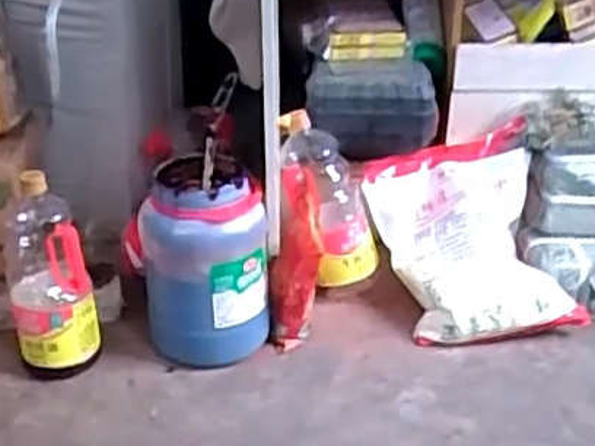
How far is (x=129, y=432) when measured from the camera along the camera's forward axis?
3.680 ft

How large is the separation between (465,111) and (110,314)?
0.625 meters

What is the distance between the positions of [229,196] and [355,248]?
0.246 metres

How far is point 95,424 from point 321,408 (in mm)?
290

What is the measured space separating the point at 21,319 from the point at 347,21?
0.622 meters

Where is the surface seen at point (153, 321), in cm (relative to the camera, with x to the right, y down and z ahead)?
(-19.8, 13.5, 123.4)

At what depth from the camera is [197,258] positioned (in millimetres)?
1150

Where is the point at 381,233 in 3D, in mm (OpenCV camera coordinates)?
(126, 17, 1372)

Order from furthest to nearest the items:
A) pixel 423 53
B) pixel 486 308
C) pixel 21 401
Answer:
pixel 423 53 → pixel 486 308 → pixel 21 401

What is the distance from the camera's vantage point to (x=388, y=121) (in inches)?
53.37

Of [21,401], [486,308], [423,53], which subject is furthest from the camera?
[423,53]

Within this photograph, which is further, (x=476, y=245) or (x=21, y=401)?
(x=476, y=245)

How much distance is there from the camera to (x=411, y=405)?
3.895 feet

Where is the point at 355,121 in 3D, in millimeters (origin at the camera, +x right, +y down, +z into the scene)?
(86, -151, 1375)

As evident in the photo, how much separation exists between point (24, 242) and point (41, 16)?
36.7 cm

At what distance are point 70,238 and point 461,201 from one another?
0.560 m

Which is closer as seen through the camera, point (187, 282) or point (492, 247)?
point (187, 282)

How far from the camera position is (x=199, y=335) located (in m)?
1.217

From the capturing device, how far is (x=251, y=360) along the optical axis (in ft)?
4.086

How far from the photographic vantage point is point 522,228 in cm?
135.6

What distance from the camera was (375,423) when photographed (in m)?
1.098

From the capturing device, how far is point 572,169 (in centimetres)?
132.8
